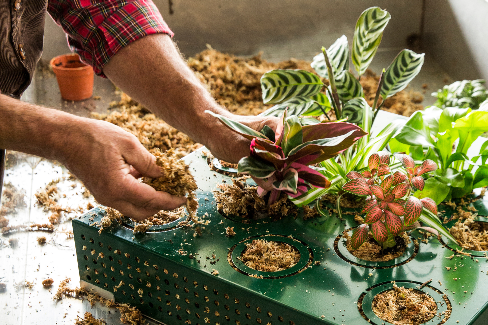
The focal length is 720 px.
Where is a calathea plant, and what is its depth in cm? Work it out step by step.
Location: (339, 76)
Edge pixels: (262, 113), (423, 54)
Apparent size = √((423 - 262)² + (113 - 54)²) = 171 px
Physical size ≈ 25.8 cm
Distance from the camera = focal length · physical size / apparent size = 720 · 25.8 / 171 = 108.6 cm
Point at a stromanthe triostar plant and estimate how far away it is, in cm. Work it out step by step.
Location: (291, 153)
Edge pixels: (239, 163), (366, 133)
Apparent size = √((366 - 239)² + (163 - 133)²) = 130 px
Physical size ≈ 16.3 cm
Distance from the camera = focal length · physical size / apparent size = 720 · 16.3 / 130 = 90.3 cm
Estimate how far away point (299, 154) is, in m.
0.897
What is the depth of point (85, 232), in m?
0.935
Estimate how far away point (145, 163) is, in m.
0.883
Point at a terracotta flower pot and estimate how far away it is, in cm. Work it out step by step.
Location: (73, 77)
Edge pixels: (59, 55), (86, 98)
Apparent size = √((86 - 59)² + (98 - 55)²) = 51 px
Physical size ≈ 11.2 cm
Distance from the camera = focal length · physical size / apparent size = 720 · 11.2 / 51 = 158.1 cm
